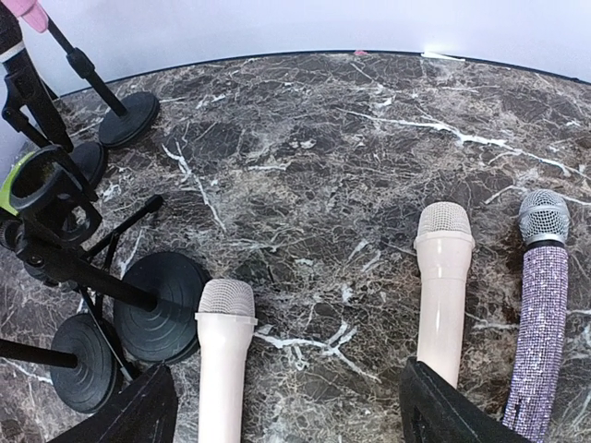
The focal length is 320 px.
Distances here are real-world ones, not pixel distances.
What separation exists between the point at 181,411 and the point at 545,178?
0.424 metres

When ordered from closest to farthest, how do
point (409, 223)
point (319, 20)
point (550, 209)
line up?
1. point (550, 209)
2. point (409, 223)
3. point (319, 20)

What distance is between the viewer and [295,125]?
0.348m

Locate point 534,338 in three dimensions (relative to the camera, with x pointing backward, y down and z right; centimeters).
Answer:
(-17.5, 8.6, 18.4)

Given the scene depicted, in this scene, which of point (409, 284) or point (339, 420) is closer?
point (339, 420)

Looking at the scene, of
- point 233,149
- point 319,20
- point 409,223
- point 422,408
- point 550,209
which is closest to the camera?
point 422,408

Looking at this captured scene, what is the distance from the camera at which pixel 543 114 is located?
0.285 metres

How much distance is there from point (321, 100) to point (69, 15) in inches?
19.30

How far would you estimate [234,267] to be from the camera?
0.289 meters

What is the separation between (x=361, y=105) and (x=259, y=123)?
12.1 centimetres

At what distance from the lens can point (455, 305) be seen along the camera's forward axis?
0.652 feet

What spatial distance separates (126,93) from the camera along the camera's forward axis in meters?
0.474

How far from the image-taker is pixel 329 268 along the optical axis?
26.9cm

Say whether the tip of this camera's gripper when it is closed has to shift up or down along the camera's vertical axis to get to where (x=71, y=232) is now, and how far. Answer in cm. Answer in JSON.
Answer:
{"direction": "up", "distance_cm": 4.7}

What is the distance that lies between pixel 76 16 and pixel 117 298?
1.712 ft

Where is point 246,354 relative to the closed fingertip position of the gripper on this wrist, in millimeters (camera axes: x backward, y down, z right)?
(-133, 49, -32)

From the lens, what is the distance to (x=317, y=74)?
0.381 meters

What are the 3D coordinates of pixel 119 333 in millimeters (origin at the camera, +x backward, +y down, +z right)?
(-263, 107, -161)

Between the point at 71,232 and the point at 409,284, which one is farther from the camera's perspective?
the point at 409,284

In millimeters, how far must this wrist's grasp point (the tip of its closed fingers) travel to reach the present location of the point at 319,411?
160

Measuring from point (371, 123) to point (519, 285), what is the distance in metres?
0.224

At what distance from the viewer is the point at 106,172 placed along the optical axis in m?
0.393

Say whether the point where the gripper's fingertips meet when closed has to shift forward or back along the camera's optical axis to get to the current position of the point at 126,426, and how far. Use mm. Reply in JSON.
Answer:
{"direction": "back", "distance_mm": 32}

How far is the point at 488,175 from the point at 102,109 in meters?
0.588

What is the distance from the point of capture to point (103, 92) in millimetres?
364

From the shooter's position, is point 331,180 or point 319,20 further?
point 319,20

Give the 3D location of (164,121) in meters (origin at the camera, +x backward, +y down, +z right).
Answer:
(-0.407, -0.142, -0.172)
